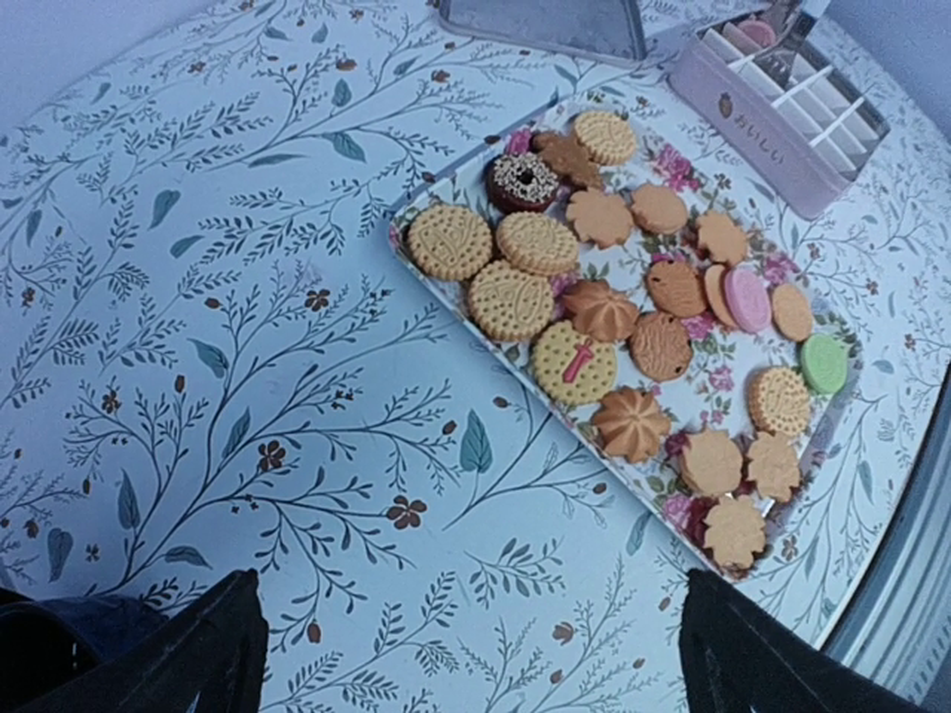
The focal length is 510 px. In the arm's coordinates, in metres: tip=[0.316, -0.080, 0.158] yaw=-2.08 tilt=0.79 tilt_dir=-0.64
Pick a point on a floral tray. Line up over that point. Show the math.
Floral tray: at (708, 394)
Spot straight below the gripper: (434, 554)
Error right in the image ~ 0.163 m
Error up in the image ~ 0.084 m
Image right, in the arm's axes = (cos(yaw), sin(yaw)) = (cos(-2.08), sin(-2.08)) = (-0.487, -0.873)
Image up, in the arm's axes = (-sin(yaw), cos(yaw)) = (0.873, -0.487)
Move = error right * image right + error up * image up = 0.163 * (-0.487, -0.873) + 0.084 * (0.873, -0.487) = (-0.006, -0.183) m
New position = tip + move = (0.316, -0.080) + (-0.006, -0.183) = (0.310, -0.263) m
Length of the move = sqrt((-0.006)**2 + (-0.183)**2) = 0.183 m
Lined up to begin with (within 0.02 m)? 0.183 >= 0.02, so no
